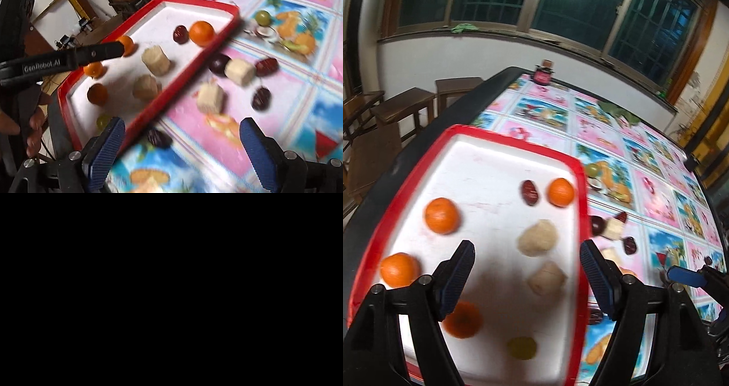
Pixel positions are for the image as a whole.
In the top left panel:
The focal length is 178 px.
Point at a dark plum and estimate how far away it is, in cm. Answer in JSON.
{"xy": [219, 64], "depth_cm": 20.5}
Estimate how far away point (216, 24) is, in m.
0.28
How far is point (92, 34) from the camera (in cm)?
122.5
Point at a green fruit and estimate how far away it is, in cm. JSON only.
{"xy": [263, 17], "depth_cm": 23.6}
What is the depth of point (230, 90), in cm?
20.0
